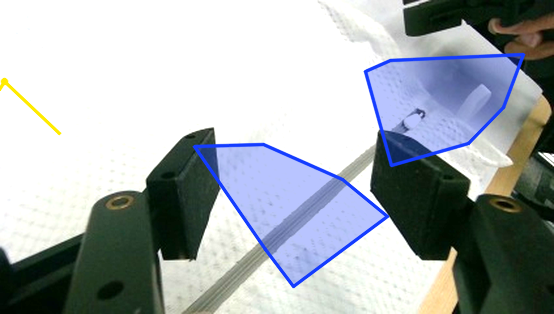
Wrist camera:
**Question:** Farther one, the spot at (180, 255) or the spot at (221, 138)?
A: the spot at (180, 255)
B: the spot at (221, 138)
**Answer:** B

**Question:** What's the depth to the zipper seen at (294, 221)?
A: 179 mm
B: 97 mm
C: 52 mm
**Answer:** A

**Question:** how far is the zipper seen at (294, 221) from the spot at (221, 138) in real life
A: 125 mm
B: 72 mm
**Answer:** B

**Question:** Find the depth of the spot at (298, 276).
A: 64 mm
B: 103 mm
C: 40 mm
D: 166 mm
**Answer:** D

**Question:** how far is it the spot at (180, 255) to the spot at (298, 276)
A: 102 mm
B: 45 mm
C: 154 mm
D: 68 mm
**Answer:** A

